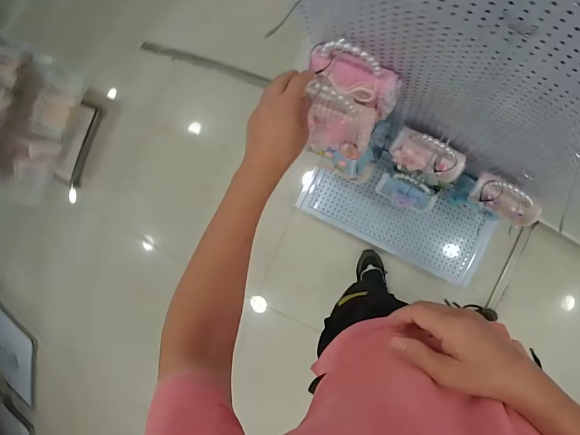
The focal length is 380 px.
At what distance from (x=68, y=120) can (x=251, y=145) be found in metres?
1.316

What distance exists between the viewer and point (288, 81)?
0.460 meters

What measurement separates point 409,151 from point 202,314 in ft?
1.832

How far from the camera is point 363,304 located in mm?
688

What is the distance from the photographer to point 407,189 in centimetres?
92.2

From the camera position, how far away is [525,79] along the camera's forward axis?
37.5 centimetres

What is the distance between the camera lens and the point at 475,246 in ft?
3.525

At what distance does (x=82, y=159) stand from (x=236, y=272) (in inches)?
69.18

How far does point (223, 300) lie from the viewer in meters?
0.376

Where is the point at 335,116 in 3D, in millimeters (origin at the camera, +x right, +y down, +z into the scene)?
(64, -155, 565)

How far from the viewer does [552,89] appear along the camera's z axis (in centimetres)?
35.6

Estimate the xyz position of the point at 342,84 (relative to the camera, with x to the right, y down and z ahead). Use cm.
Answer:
(7.4, -21.1, 57.3)

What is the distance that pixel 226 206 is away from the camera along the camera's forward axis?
417mm

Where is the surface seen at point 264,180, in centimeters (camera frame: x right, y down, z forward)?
(-2.8, -4.0, 42.0)

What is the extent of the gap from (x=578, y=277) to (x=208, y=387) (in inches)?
58.75

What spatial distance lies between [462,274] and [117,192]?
1695 millimetres

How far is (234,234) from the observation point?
1.285 ft
